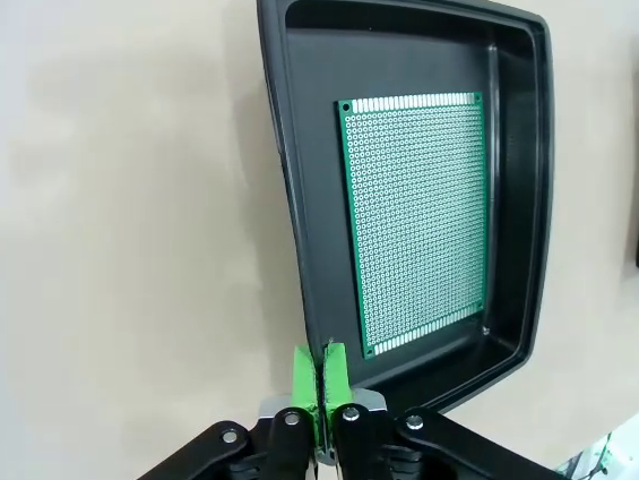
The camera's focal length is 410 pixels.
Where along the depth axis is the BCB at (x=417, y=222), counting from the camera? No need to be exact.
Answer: 17 centimetres
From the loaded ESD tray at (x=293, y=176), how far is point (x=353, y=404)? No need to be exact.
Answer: 7 centimetres
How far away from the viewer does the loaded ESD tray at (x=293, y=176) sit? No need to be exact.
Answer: 12 centimetres
